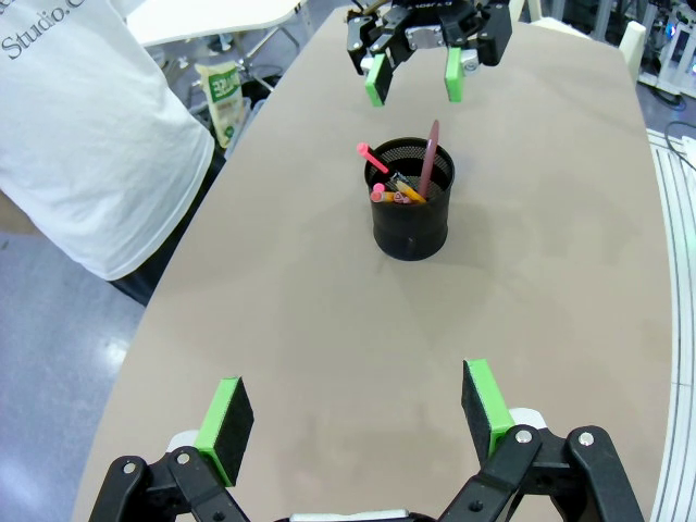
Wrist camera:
<question>Tell me how far into the scene the surface at (90, 484) sits, measured from the camera. (in millimeters) No need to be exact. Return JSON.</question>
<answer>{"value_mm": 345}</answer>
<question>Tell me how far into the scene the pinkish-red stick near (432, 151) sits, measured from the camera. (in millimeters) No need to be exact. Return JSON.</question>
<answer>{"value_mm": 324}</answer>
<question>how about the surface at (197, 414), is it farther than 700 millimetres from the camera
Return JSON.</question>
<answer>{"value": false}</answer>
<question>Please tell me the depth of the surface at (380, 41) as seen from the camera. (in millimeters) No need to be exact. Return JSON.</question>
<answer>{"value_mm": 274}</answer>
<question>How far is the pinkish-red stick near (432, 151) to the holder near (411, 212) in millimeters? No need to be exact. Return JSON.</question>
<answer>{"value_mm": 57}</answer>
<question>Give me the direct distance from the surface at (197, 414) to the surface at (90, 484). (in millimeters) No need to be exact. Return JSON.</question>
<answer>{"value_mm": 180}</answer>
<question>depth from camera for the surface at (506, 394)
(in millimeters) No need to be exact. Return JSON.</question>
<answer>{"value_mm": 341}</answer>
